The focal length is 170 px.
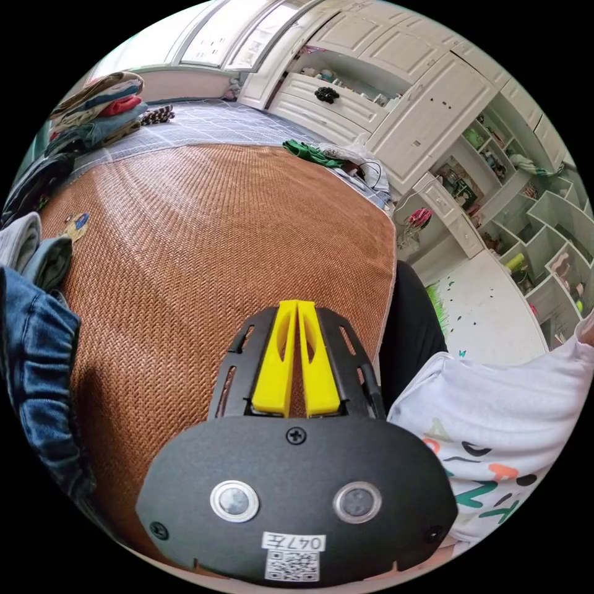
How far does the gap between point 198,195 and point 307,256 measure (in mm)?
309

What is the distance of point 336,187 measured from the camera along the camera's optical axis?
2.862 ft

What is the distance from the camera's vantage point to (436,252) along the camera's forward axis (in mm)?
2521

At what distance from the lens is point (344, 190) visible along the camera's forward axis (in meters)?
0.932

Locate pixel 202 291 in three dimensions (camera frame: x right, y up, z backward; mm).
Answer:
(-142, 13, -229)

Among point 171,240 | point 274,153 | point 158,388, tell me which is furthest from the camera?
point 274,153

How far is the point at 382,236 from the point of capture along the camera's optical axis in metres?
0.769

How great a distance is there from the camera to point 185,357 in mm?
175

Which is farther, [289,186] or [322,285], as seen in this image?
[289,186]

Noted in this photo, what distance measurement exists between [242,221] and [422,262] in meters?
3.415

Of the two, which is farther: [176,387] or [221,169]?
[221,169]

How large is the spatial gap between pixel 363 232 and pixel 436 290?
7.641ft

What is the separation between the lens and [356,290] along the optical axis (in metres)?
0.423

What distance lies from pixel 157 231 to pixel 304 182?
26.28 inches

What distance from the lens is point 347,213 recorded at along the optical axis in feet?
2.255

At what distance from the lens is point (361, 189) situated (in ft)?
4.119

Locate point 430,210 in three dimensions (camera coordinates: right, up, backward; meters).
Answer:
(1.586, 1.092, -1.589)

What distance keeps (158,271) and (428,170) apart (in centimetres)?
266.1

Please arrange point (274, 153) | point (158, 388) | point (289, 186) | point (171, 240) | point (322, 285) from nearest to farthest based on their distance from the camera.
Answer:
1. point (158, 388)
2. point (171, 240)
3. point (322, 285)
4. point (289, 186)
5. point (274, 153)

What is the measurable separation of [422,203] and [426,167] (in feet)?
1.588

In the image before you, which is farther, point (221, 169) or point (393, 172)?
point (393, 172)

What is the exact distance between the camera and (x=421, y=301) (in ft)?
2.087

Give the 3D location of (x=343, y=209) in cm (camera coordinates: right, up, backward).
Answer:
(19.0, 40.2, -69.4)
